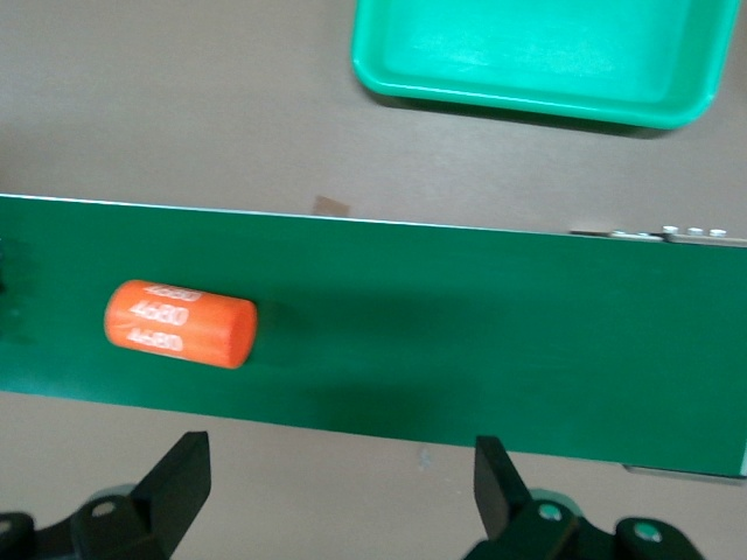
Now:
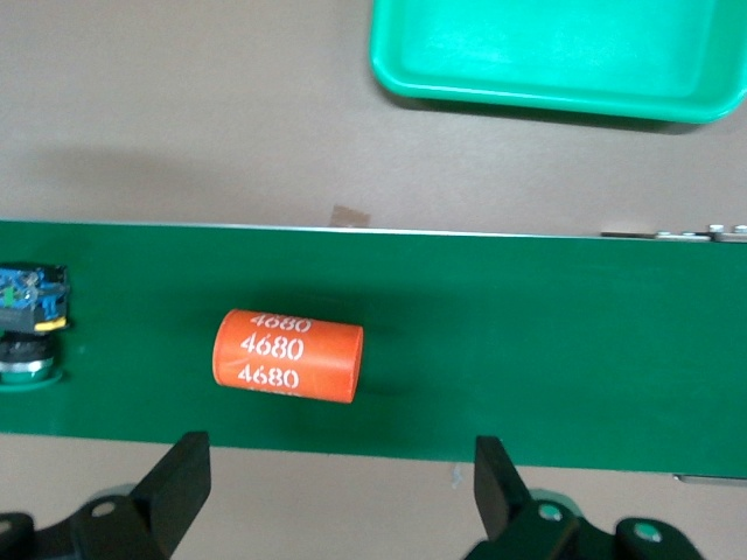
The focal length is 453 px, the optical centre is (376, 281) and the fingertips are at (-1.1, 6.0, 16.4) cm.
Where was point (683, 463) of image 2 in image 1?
[652, 456]
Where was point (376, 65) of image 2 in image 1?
[356, 64]
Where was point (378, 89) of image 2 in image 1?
[360, 87]
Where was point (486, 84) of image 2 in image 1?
[462, 85]
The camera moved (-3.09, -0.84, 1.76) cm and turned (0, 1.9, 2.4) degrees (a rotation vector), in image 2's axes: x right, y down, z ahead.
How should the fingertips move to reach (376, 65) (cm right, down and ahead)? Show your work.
In image 1: (356, 64)
Lens distortion: small
Without the rotation = (356, 64) rotated by (0, -1.9, -2.4) degrees = (332, 65)
Parallax in x = 332 - 376 = -44 px
Pixels from centre = 332 - 376 = -44 px
Depth = (focal length × move right - pixels from centre × move ahead) / parallax = (453 × (-3.09) - (-44) × 1.76) / (-44) = (-1399.77 - (-77.44)) / (-44) = -1322.33 / (-44) = 30.1 cm
Right of the camera = (x - centre x) × depth / focal length = (376 - 376) × 30.1 / 453 = 0.0 cm
Down from the camera = (y - centre y) × depth / focal length = (65 - 281) × 30.1 / 453 = -14.4 cm
From the fingertips = (right, down, depth) - fingertips = (0.0, -14.4, 30.1) - (-1.1, 6.0, 16.4) = (1.1, -20.4, 13.7) cm
Would closing now pinch that exact spot? no
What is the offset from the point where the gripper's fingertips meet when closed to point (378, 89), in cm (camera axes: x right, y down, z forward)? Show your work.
In image 1: (360, 87)
Lens distortion: small
Without the rotation = (360, 87) rotated by (0, -1.9, -2.4) degrees = (337, 88)
Parallax in x = 337 - 378 = -41 px
Pixels from centre = 337 - 376 = -39 px
Depth = (focal length × move right - pixels from centre × move ahead) / parallax = (453 × (-3.09) - (-39) × 1.76) / (-41) = (-1399.77 - (-68.64)) / (-41) = -1331.13 / (-41) = 32.5 cm
Right of the camera ≈ 0.2 cm
Down from the camera ≈ -13.9 cm
From the fingertips = (right, down, depth) - fingertips = (0.2, -13.9, 32.5) - (-1.1, 6.0, 16.4) = (1.3, -19.9, 16.1) cm
Would closing now pinch that exact spot? no
